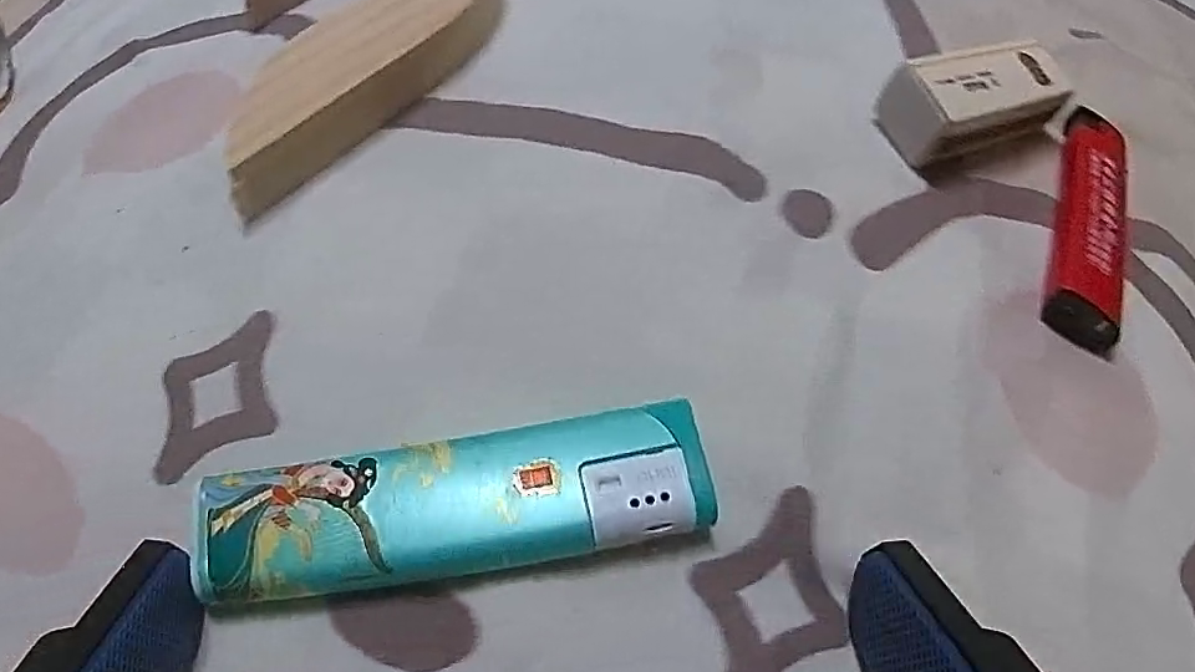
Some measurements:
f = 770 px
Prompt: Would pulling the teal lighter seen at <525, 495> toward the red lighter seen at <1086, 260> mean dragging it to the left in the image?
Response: No.

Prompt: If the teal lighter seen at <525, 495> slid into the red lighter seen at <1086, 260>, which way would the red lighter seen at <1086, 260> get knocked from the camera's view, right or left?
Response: Right.

